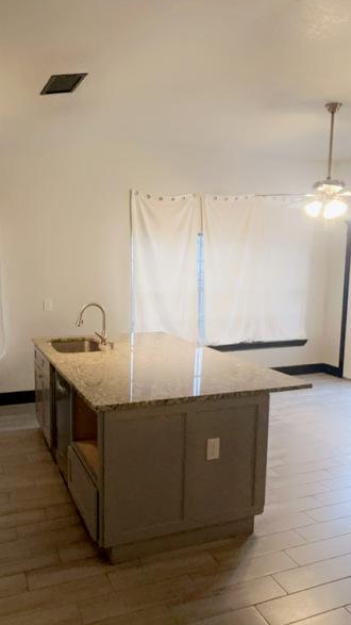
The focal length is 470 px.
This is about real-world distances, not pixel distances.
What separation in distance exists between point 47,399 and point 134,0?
2.63 metres

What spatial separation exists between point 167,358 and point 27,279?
2.46 meters

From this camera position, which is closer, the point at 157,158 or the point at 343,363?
the point at 157,158

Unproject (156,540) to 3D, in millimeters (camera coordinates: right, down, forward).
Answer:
(-105, 1205, 2481)

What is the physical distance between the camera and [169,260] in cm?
551

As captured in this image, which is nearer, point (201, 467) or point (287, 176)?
point (201, 467)

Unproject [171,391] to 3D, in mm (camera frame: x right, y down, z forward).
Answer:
(-26, 402, 2410)

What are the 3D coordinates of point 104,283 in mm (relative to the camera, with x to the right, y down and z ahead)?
(-809, -318, 5291)

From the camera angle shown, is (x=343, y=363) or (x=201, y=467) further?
(x=343, y=363)

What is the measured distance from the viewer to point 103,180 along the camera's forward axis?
5163mm

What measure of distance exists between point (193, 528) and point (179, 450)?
477mm

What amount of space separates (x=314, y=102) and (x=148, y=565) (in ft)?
11.7

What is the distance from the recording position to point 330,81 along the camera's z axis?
3467 millimetres

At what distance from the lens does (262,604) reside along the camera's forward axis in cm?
215

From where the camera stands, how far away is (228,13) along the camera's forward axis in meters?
2.34

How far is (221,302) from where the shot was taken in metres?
5.82

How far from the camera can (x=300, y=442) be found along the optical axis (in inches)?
163

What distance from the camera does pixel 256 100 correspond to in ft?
12.5

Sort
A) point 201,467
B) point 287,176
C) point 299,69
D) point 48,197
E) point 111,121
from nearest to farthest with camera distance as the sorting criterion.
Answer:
1. point 201,467
2. point 299,69
3. point 111,121
4. point 48,197
5. point 287,176

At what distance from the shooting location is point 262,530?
9.04 feet

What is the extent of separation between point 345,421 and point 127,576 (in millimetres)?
3083

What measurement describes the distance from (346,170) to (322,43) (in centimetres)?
377

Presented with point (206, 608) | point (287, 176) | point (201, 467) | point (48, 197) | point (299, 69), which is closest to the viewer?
point (206, 608)
